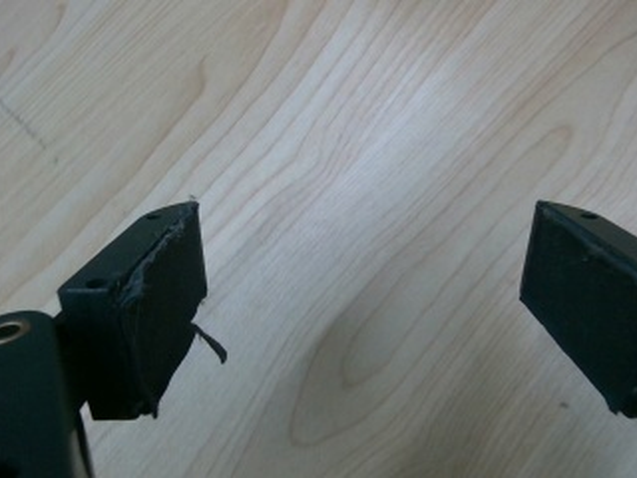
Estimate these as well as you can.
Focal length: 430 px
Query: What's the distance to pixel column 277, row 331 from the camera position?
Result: 13.2 centimeters
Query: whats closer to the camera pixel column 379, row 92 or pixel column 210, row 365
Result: Pixel column 210, row 365
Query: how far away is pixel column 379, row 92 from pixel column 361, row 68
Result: 1.3 centimeters
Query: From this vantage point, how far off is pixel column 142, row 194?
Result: 16.2 centimeters
